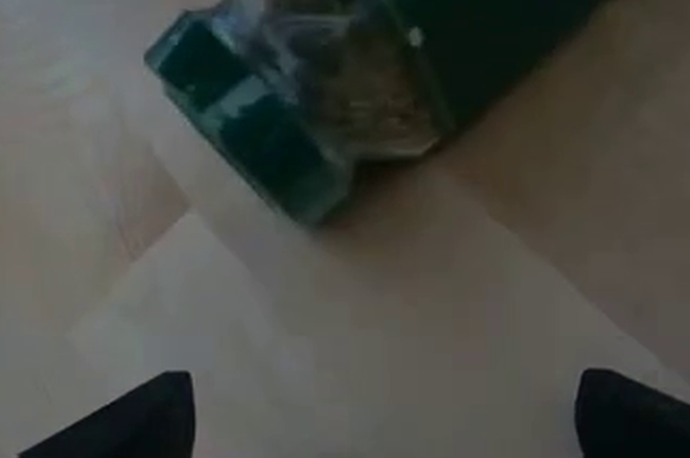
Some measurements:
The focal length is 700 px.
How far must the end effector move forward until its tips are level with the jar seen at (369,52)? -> Something like 24 mm.
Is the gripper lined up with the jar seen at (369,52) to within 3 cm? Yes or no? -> No.
